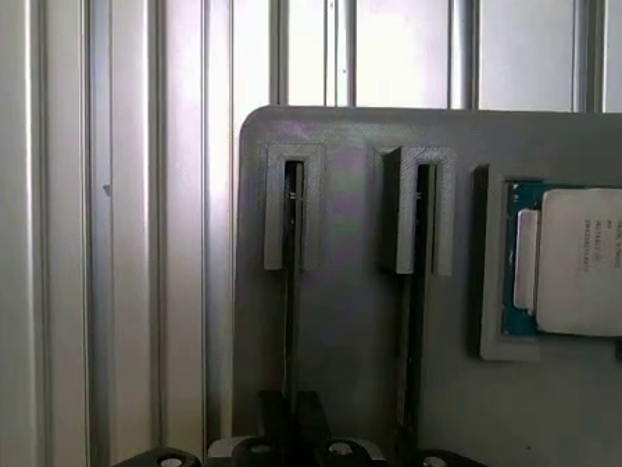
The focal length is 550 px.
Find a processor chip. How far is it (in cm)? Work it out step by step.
Position in the image: (604, 238)
Edges: (600, 335), (609, 189)
Apparent size = √((609 - 600)² + (335 - 189)²) = 146 px
Real size ≈ 4.2 cm
Depth = focal length × real size / apparent size = 550 × 4.2 / 146 = 15.8 cm
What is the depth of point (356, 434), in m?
0.171
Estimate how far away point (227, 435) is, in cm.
18.3
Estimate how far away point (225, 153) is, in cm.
18.2
